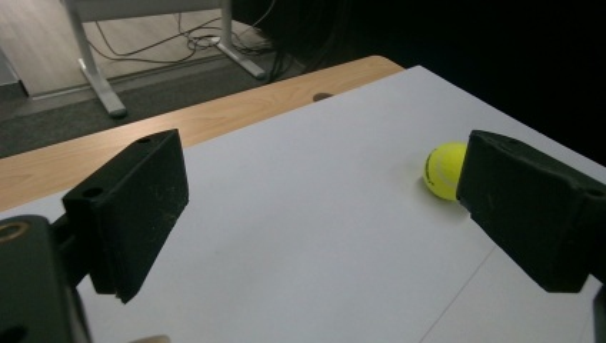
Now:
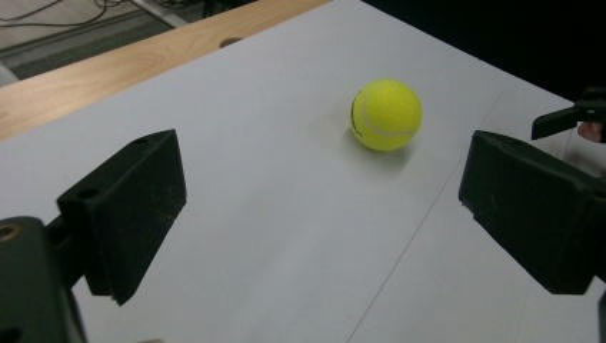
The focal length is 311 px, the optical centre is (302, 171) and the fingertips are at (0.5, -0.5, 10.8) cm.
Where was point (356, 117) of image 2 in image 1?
[430, 170]
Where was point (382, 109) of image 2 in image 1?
[454, 165]
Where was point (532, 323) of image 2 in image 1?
out of view
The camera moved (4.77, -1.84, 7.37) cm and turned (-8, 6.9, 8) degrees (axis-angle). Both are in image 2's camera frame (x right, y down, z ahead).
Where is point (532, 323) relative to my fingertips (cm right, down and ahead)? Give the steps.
Match in image 1: out of view, so can't triangulate
Estimated depth ≈ 22.5 cm
Right of the camera ≈ 16.8 cm
Down from the camera ≈ 11.1 cm
Offset = (right, down, depth) − fingertips = (16.8, 11.1, 22.5) − (0.5, -0.5, 10.8) = (16.3, 11.6, 11.7) cm
Is that point where the fingertips would close? no
